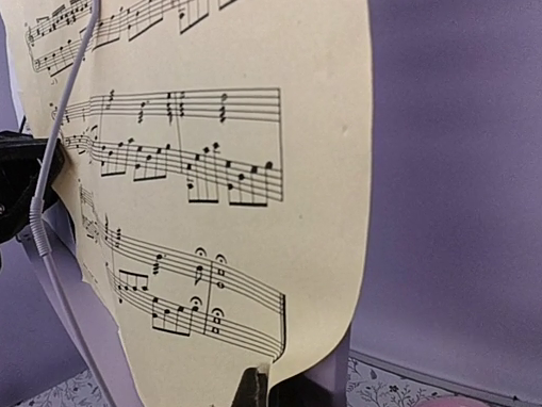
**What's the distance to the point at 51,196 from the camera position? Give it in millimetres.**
Around 205 millimetres.

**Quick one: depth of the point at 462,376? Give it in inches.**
Looks like 22.1 inches.

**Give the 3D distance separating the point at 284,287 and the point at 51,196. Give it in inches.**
Around 7.5 inches, point to point.

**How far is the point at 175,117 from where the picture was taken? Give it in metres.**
It's about 0.094 metres away.

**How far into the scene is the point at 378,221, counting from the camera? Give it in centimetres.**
Depth: 60.3 centimetres.

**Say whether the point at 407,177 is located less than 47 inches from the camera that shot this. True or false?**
true

